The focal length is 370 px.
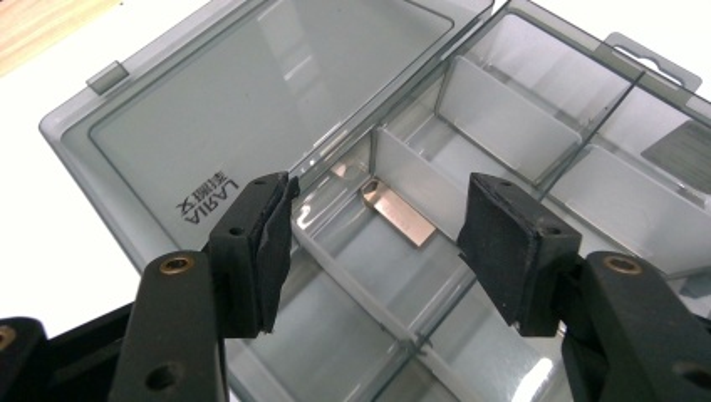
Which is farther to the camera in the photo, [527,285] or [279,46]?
[279,46]

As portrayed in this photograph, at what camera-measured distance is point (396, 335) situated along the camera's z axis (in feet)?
0.48

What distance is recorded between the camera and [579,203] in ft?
0.52

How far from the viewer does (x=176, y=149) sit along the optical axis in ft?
0.59

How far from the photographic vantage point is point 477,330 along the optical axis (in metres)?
0.15

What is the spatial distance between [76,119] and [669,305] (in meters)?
0.24

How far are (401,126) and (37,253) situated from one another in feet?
0.59

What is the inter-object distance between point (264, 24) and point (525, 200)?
185 millimetres

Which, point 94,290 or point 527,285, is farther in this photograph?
point 94,290

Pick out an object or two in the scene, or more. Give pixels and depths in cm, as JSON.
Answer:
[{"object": "small shiny coppery strip", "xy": [399, 215], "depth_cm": 16.6}]

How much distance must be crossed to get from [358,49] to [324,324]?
14.6 cm

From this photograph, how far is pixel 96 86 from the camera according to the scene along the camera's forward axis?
0.620 feet

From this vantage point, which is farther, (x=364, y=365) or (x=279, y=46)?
(x=279, y=46)

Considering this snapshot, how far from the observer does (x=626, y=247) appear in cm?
15.8

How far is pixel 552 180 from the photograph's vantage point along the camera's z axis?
15.9 cm

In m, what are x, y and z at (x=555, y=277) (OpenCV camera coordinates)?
(0.042, 0.016, 0.076)

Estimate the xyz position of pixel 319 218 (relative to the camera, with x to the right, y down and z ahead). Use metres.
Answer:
(-0.017, 0.008, 0.168)

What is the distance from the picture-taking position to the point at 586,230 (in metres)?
0.16
